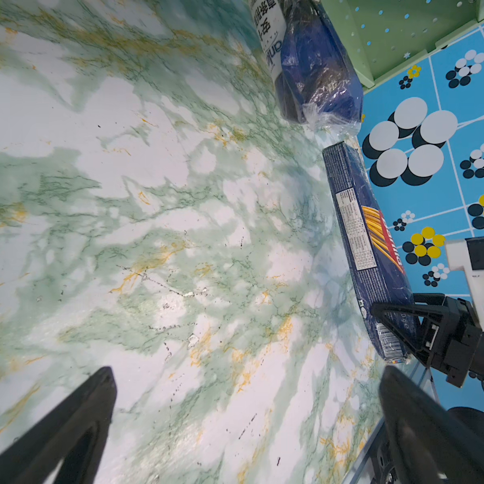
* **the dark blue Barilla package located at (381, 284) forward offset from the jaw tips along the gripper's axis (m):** 0.212
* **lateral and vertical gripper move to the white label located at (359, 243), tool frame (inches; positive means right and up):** 6.1, -3.5
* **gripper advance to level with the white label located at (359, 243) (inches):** 9.7
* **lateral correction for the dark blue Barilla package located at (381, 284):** right
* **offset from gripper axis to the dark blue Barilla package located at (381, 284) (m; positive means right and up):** 0.176, -0.127
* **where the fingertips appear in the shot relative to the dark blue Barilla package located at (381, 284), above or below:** below
